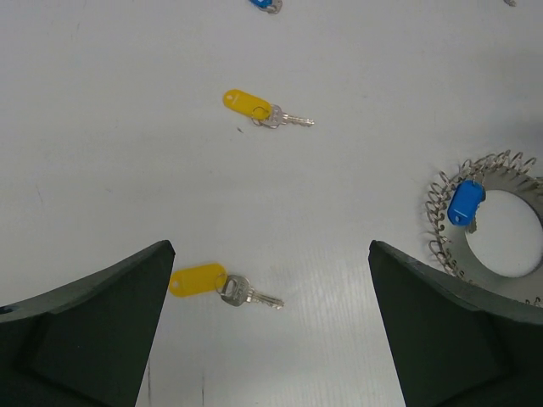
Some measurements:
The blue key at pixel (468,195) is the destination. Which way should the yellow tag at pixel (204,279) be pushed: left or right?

right

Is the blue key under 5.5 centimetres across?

yep

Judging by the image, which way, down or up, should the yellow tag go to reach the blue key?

up

